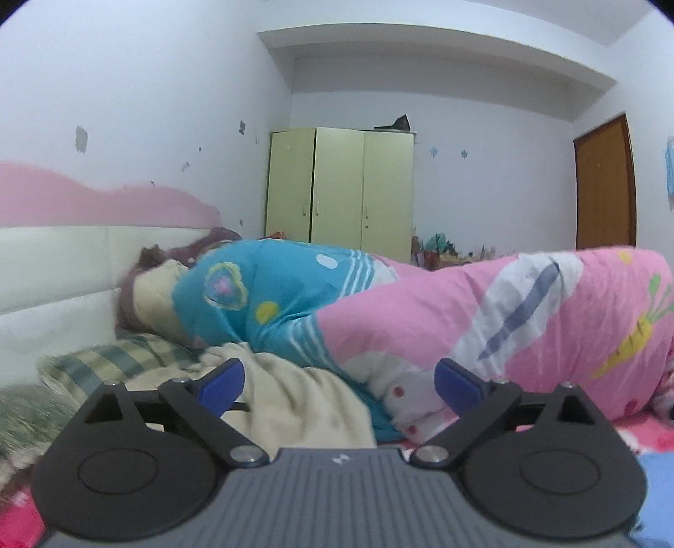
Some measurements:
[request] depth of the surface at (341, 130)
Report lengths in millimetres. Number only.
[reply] 2102
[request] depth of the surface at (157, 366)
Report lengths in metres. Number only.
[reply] 0.616
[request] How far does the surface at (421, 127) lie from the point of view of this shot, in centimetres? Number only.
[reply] 244.4
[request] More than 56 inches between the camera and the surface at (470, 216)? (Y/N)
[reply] Y
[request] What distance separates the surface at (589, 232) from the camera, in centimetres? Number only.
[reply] 210.4
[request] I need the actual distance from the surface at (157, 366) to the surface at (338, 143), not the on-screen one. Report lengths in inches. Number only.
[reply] 78.0
